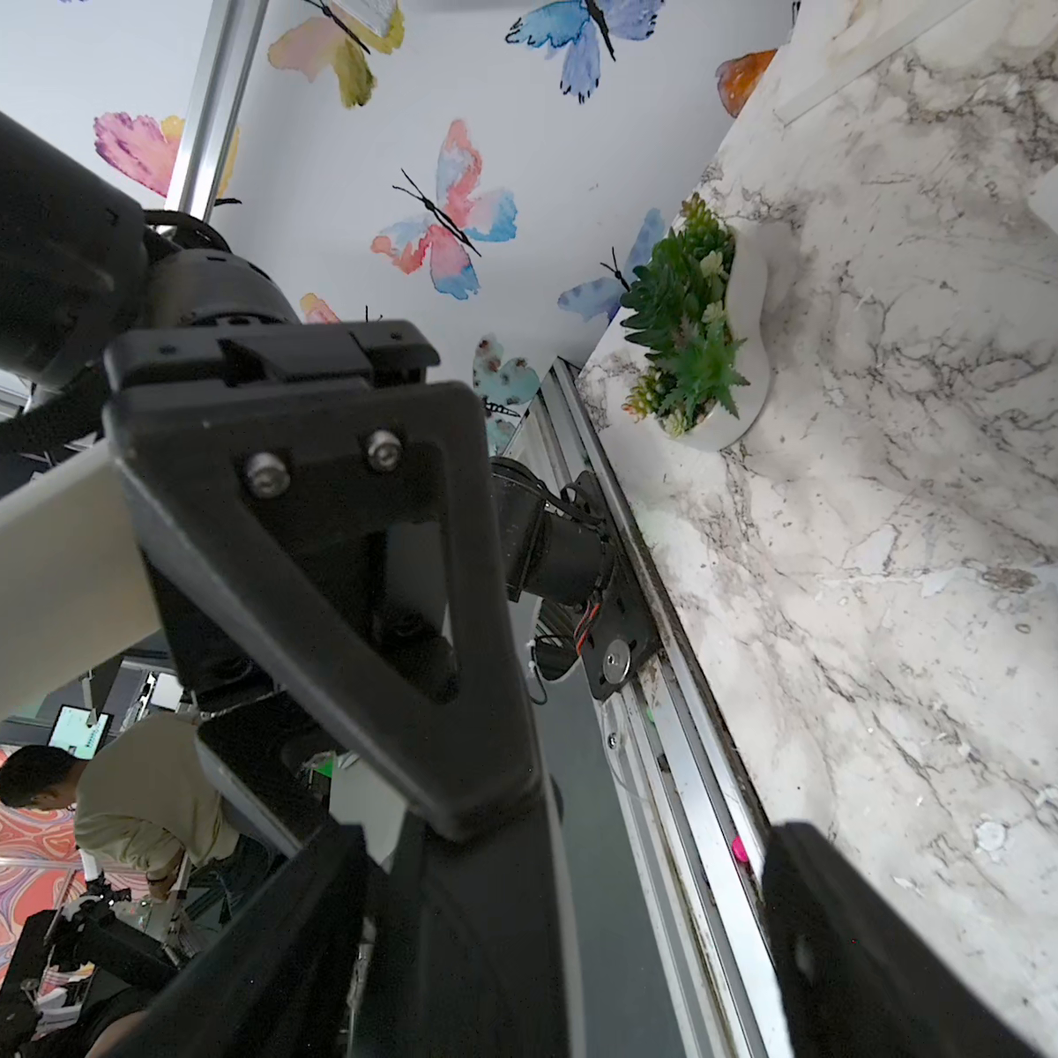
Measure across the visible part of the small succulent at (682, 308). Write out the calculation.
Physical size ≈ 15.6 cm
Edges: (680, 215), (686, 431)
Apparent size = √((686 − 680)² + (431 − 215)²) = 216 px
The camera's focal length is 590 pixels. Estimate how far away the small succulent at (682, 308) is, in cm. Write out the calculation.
Distance from the camera = focal length × physical size / apparent size = 590 × 15.6 / 216 = 42.6 cm
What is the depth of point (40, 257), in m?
0.134
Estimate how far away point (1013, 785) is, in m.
0.221
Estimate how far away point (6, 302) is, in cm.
13.4
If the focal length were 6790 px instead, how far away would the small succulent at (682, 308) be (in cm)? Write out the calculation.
Distance from the camera = focal length × physical size / apparent size = 6790 × 15.6 / 216 = 490.4 cm
